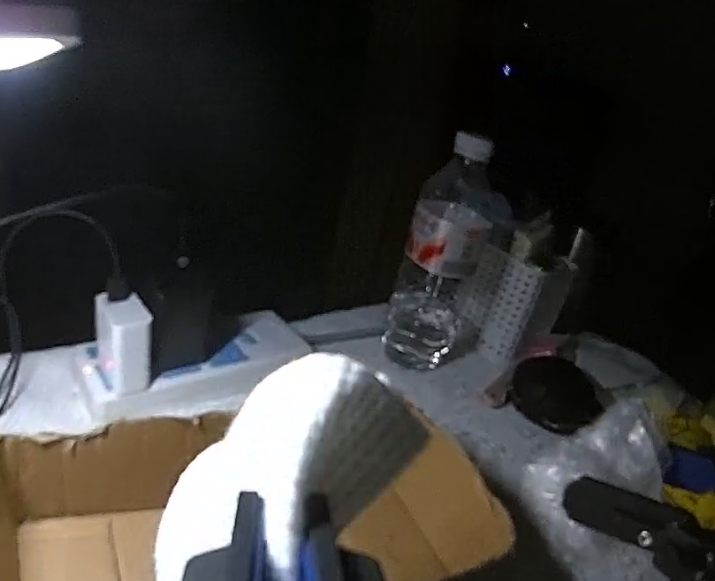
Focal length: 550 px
* **direct distance pixel 642,563–pixel 13,39 (millimetres):** 499
* **range delta pixel 607,360 minus pixel 642,563 (millimetres):** 225
* **pixel 550,481 depth value (millimetres):** 199
* **proximity winner pixel 676,528 vs pixel 296,547:** pixel 296,547
* **pixel 13,39 camera distance (millimetres):** 133
* **pixel 281,411 depth from viewpoint (millimetres):** 123
* **pixel 550,481 → pixel 676,528 length (millimetres):** 61
